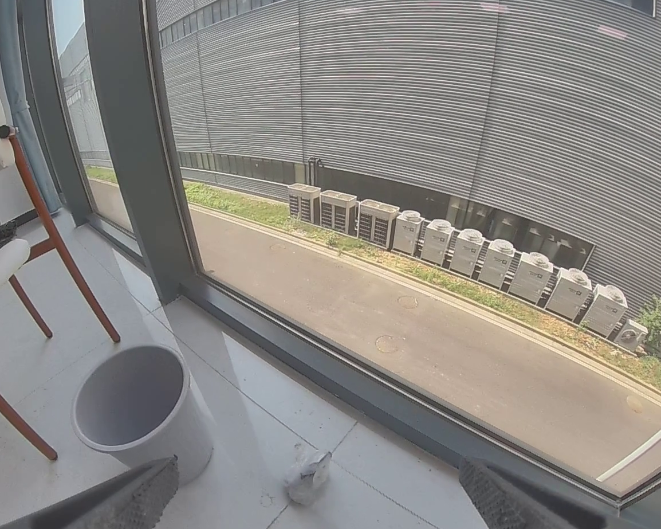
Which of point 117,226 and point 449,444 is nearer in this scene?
point 449,444

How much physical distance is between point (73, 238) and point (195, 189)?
1473 mm

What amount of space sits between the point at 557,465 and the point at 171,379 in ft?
2.759

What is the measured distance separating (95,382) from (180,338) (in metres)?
0.424

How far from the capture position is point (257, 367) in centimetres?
76.6

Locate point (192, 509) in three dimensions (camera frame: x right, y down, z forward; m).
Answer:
(-0.279, 0.477, 0.433)

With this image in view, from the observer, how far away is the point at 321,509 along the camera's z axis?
456mm

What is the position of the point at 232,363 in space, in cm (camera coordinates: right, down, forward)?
(-27.5, 27.2, 77.6)

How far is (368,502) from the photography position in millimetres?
468

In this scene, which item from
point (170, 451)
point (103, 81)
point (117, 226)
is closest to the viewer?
point (170, 451)

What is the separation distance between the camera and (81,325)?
0.891 m

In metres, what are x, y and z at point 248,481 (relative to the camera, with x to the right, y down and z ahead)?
(-0.169, 0.441, 0.497)

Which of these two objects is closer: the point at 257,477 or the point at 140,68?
the point at 257,477

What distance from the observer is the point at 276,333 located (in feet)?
2.648

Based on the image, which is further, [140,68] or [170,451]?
[140,68]

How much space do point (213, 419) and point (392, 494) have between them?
17.55 inches

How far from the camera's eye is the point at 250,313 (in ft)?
2.881

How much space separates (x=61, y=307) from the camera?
38.74 inches

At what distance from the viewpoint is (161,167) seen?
0.839 meters

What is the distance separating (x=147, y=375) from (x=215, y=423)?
0.733 feet

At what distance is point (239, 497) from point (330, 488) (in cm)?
18.9

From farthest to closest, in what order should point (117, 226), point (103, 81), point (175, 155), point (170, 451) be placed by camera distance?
point (117, 226) > point (175, 155) > point (103, 81) > point (170, 451)

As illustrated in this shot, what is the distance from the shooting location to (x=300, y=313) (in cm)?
79.2
